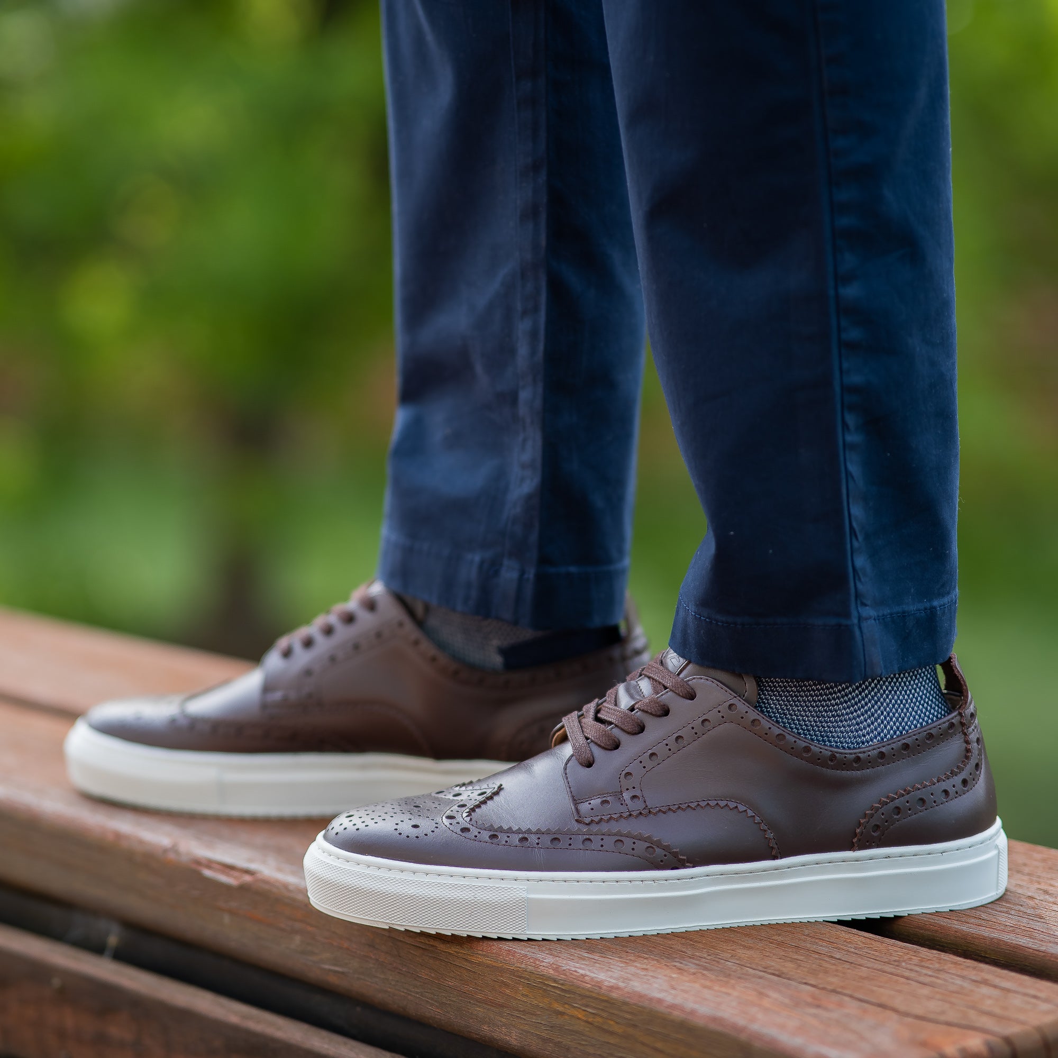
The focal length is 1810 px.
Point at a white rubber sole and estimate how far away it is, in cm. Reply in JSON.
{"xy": [654, 894], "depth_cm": 76.5}
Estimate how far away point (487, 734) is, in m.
0.903
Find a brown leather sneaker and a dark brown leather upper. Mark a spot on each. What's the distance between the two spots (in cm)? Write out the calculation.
Brown leather sneaker: pixel (680, 825), depth ≈ 76.9 cm
Dark brown leather upper: pixel (696, 793), depth ≈ 77.2 cm
Gap in the image plane ≈ 1.5 cm
Depth gap = 77.2 - 76.9 = 0.3 cm
Total distance = sqrt(gap in the image plane^2 + depth gap^2) = sqrt(1.5^2 + 0.3^2) = 1.5 cm
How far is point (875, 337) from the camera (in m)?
0.724
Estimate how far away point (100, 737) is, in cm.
94.2
